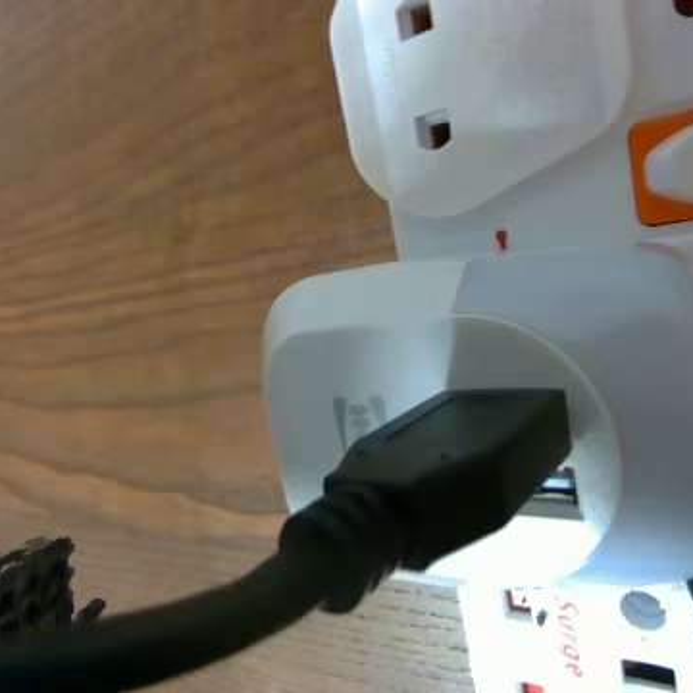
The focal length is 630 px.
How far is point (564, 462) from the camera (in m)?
0.08
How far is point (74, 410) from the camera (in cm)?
23.4
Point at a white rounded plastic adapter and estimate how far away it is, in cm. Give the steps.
Pixel: (482, 79)
Edge pixels: (343, 108), (618, 108)
Span in pixels = 618 − 343 = 275 px
True span ≈ 4.7 cm
Distance = focal length × true span ÷ span in pixels = 630 × 4.7 ÷ 275 = 10.8 cm
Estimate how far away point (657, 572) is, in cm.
7.8
